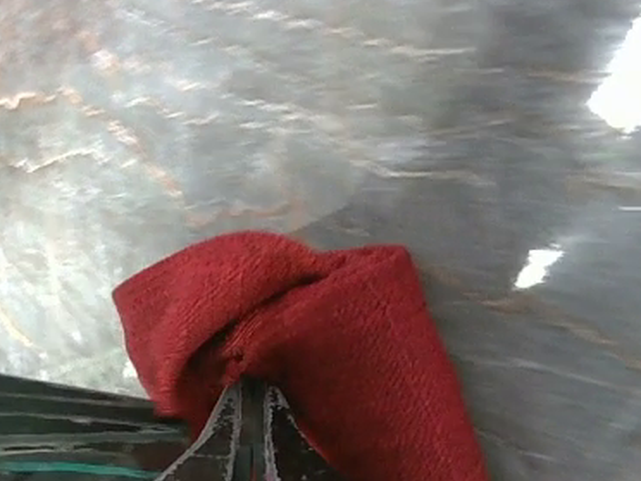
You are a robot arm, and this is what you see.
Query: Where along the depth axis is pixel (462, 459), counting from the camera in millimeters?
Result: 119 mm
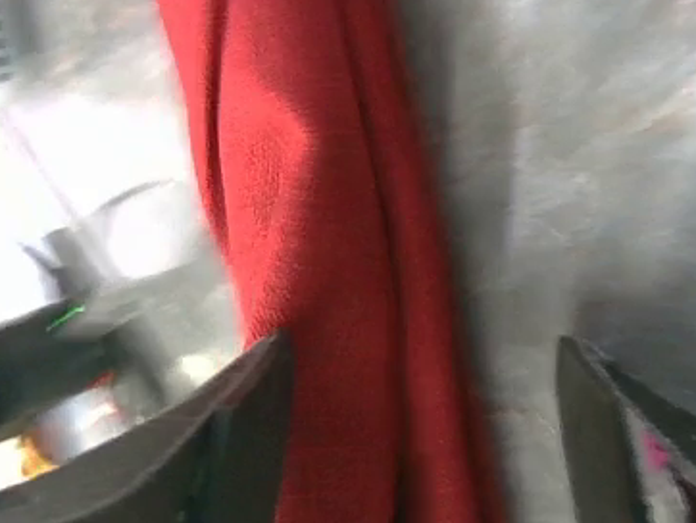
Query: Where along the depth axis is pixel (656, 45), counting from the camera in millimeters?
Result: 116 mm
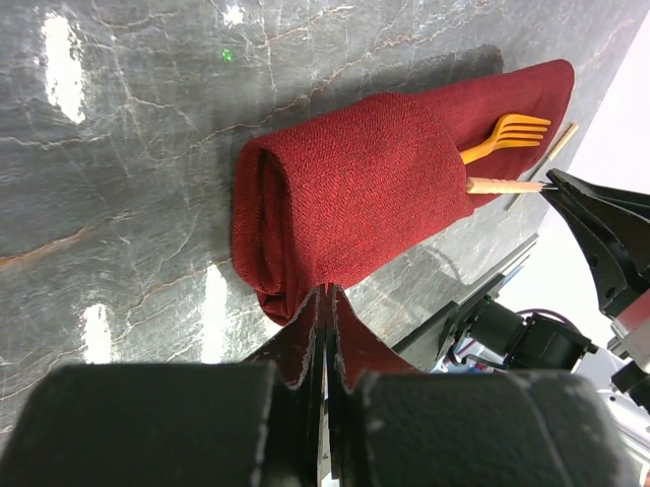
Query: Where along the depth axis is pixel (166, 18), counting from the camera in millimeters?
Result: 97 mm
